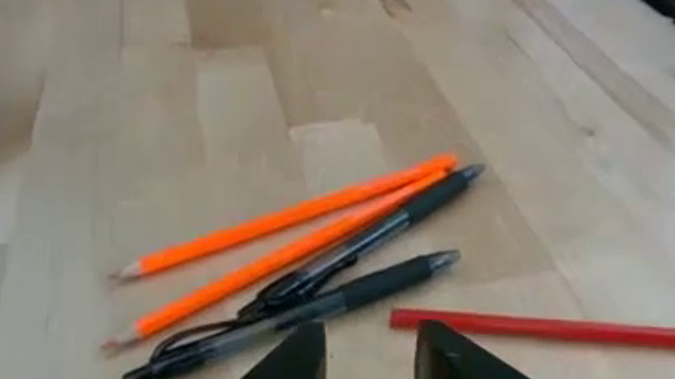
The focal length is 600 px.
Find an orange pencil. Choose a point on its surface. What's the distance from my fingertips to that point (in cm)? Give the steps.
Where the fingertips would meet: pixel (373, 348), depth ≈ 11.0 cm
Orange pencil: pixel (149, 324), depth ≈ 23.5 cm
Forward = object depth − fingertip depth = 23.5 − 11.0 = 12.5 cm
Right of the fingertips ≈ -7.6 cm
Down from the fingertips ≈ 1.2 cm
Distance = √(forward² + right² + down²) = √(12.5² + (-7.6)² + 1.2²) = 14.7 cm
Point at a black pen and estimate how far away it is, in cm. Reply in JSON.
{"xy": [298, 285], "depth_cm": 24.3}
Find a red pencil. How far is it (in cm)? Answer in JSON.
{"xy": [558, 329], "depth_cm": 22.9}
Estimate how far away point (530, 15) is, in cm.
42.2
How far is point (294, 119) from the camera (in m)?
0.338
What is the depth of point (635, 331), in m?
0.227
